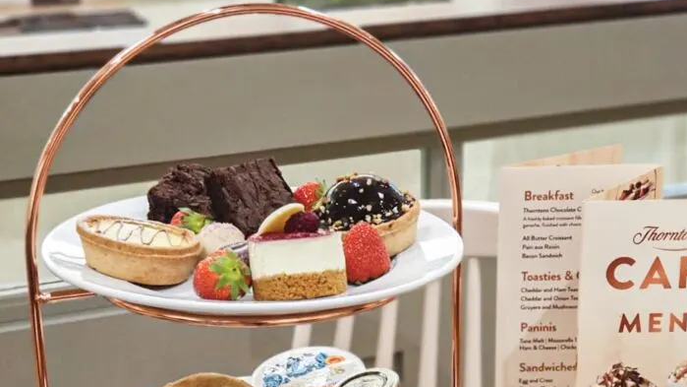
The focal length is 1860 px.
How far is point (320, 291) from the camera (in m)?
0.912
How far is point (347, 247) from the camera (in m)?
0.931
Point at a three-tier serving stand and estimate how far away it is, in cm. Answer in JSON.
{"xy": [207, 318], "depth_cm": 91.1}
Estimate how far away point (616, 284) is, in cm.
103.0
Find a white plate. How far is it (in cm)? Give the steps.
Position in the image: (183, 297)
Edge pixels: (47, 266), (453, 269)
Size in pixels = √((453 - 47)² + (269 - 266)²) = 406 px
Physical size ≈ 20.6 cm
Depth = focal length × physical size / size in pixels = 1860 × 20.6 / 406 = 94.4 cm
